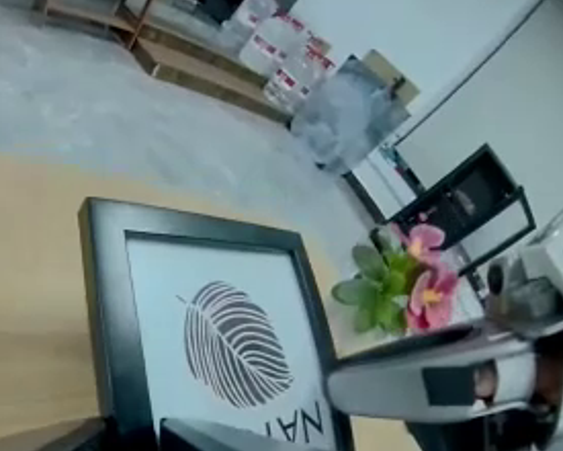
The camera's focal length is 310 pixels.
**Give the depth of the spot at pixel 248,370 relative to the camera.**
0.125 m

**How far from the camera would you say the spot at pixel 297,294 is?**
0.162 m

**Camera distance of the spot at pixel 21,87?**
0.834 m

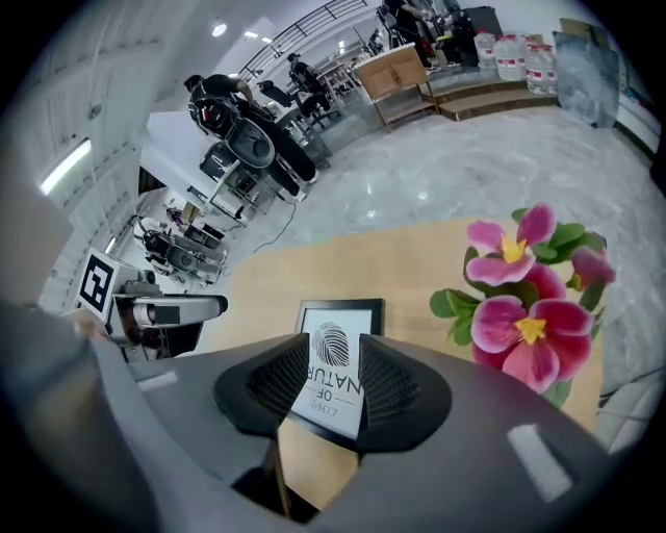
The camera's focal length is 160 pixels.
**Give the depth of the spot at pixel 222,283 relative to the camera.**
2.046 m

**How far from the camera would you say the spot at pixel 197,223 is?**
2.293 m

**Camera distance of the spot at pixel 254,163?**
1.140 m

